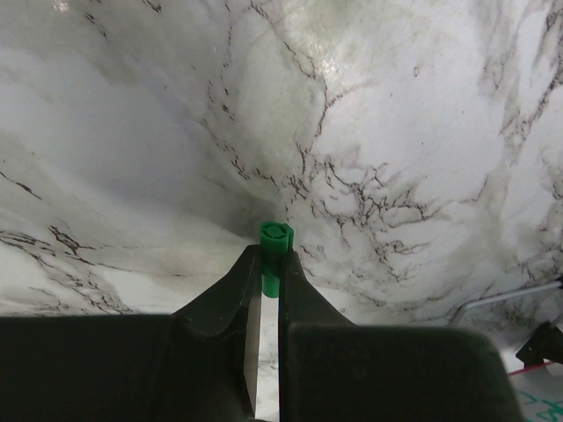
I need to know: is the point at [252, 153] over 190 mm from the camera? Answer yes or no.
no
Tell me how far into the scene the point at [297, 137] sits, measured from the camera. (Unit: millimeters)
about 126 mm
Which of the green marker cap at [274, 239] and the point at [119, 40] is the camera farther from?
the green marker cap at [274, 239]
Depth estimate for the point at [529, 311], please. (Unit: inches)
about 13.0 in
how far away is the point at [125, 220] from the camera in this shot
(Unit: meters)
about 0.130 m
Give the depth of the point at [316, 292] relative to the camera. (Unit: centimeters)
about 9.8 cm
